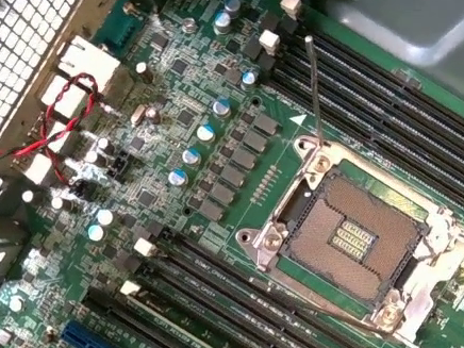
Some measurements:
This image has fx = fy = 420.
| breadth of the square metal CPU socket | 5.9 cm |
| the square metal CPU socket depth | 21.5 cm |
